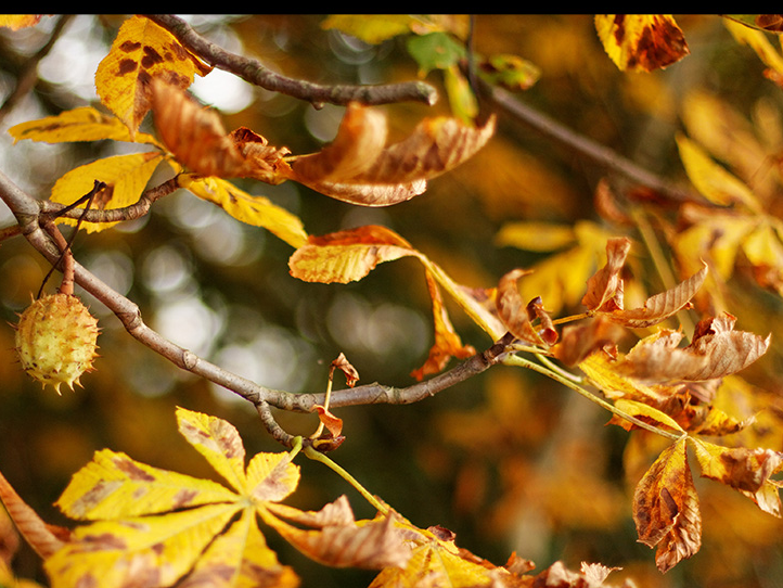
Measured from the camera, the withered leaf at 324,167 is 34.2 centimeters away.
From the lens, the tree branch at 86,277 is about 41.7 centimeters away.
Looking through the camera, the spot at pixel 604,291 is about 41.2 centimeters away.
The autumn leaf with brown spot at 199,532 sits 36.4 centimeters from the camera.
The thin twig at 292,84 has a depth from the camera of 41.6 centimeters.
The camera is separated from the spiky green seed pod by 42.5 centimeters.
